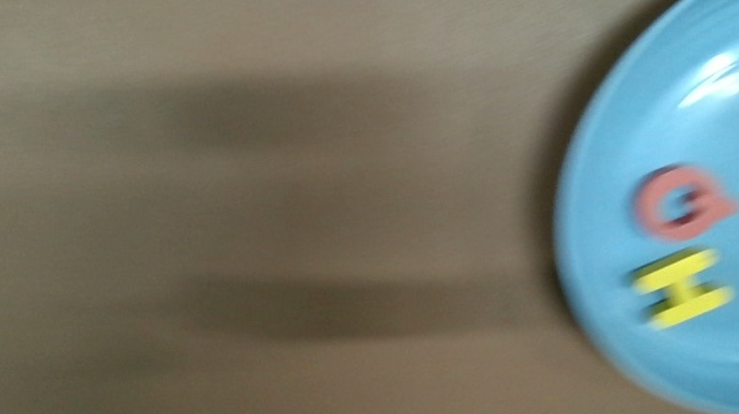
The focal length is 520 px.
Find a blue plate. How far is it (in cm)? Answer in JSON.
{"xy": [676, 206], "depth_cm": 22.4}
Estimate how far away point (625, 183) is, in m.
0.22
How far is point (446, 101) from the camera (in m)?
0.22
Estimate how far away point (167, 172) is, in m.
0.24
